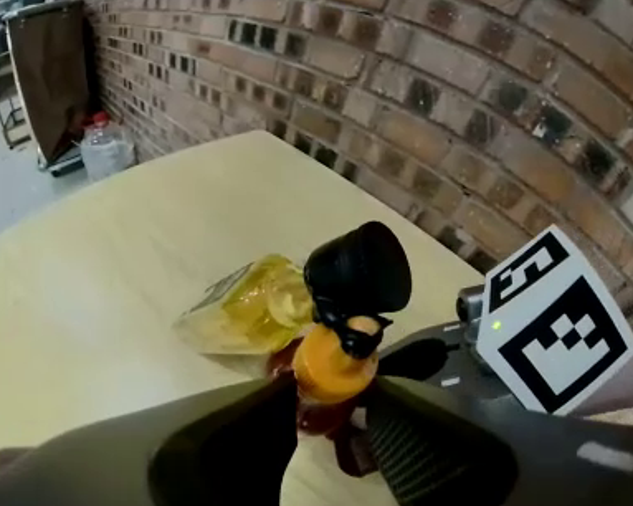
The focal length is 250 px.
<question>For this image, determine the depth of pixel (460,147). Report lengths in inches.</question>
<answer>Looks like 12.8 inches.</answer>
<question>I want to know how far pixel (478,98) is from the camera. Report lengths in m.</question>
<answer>Looks like 0.273 meters.</answer>
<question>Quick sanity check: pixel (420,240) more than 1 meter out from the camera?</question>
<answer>nope</answer>
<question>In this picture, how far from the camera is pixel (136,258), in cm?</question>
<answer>I'd say 25.6 centimeters.</answer>
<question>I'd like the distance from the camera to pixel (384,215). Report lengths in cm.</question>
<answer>Estimated at 42.6 centimeters.</answer>
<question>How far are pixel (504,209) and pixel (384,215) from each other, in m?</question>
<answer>~0.199 meters</answer>
